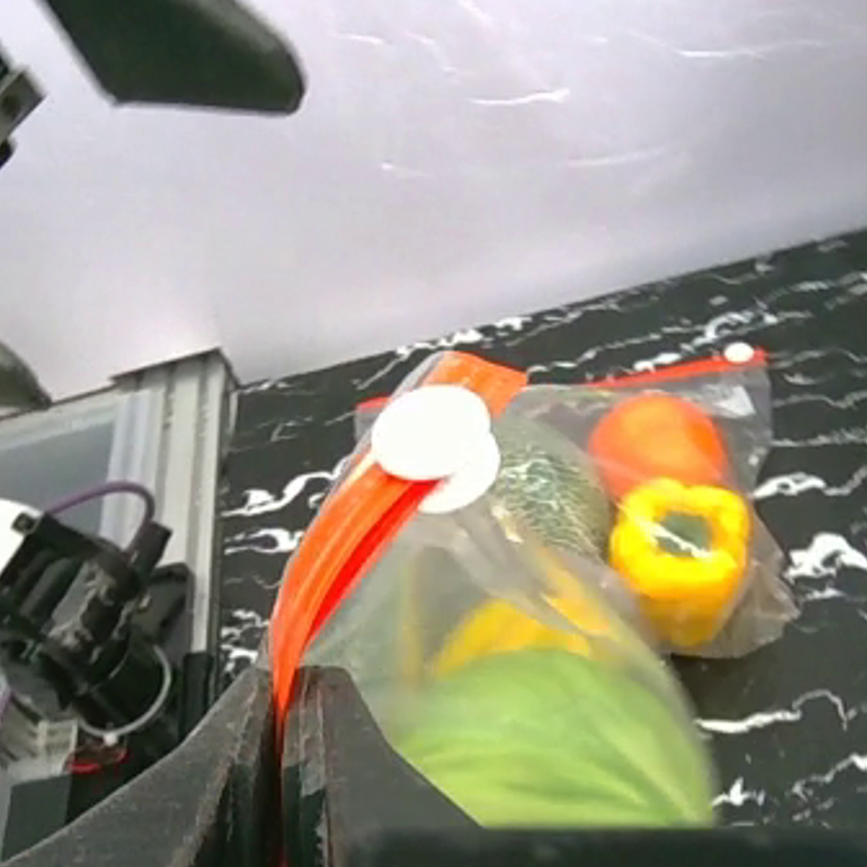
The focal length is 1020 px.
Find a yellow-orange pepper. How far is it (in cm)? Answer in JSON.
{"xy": [682, 532], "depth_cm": 49.1}
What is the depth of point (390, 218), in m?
0.71
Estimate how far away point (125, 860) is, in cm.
7.6
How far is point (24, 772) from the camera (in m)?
0.63
